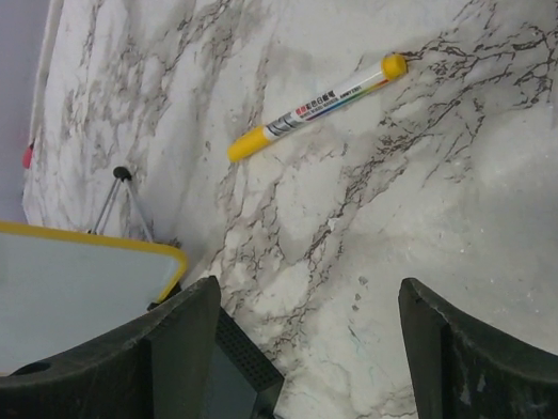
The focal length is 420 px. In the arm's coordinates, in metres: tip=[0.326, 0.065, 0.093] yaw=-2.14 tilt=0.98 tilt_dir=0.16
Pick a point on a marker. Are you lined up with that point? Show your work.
Marker: at (391, 67)
Going straight down, the gripper lands at: (427, 249)
Gap right in the image ~ -0.014 m
Gap up in the image ~ 0.083 m
Image right, in the arm's axes = (cos(yaw), sin(yaw)) = (cos(-2.14), sin(-2.14)) = (-0.539, -0.842)
Image up, in the arm's axes = (-sin(yaw), cos(yaw)) = (0.842, -0.539)
Move = gap right * image right + gap up * image up = -0.014 * (-0.539, -0.842) + 0.083 * (0.842, -0.539) = (0.077, -0.033) m
New position = tip + move = (0.326, 0.065) + (0.077, -0.033) = (0.403, 0.032) m
Length of the move = sqrt(0.077**2 + (-0.033)**2) = 0.084 m
Lined up (within 0.02 m)? 0.084 >= 0.02, so no
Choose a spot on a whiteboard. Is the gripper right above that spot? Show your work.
Whiteboard: at (57, 289)
Going straight down, the gripper lands at: (427, 249)
Gap right in the image ~ -0.268 m
Gap up in the image ~ -0.056 m
Image right, in the arm's axes = (cos(yaw), sin(yaw)) = (cos(-2.14), sin(-2.14)) = (-0.539, -0.842)
Image up, in the arm's axes = (-sin(yaw), cos(yaw)) = (0.842, -0.539)
Move = gap right * image right + gap up * image up = -0.268 * (-0.539, -0.842) + (-0.056) * (0.842, -0.539) = (0.097, 0.256) m
New position = tip + move = (0.326, 0.065) + (0.097, 0.256) = (0.423, 0.321) m
Length of the move = sqrt(0.097**2 + 0.256**2) = 0.274 m
Lined up (within 0.02 m)? 0.274 >= 0.02, so no
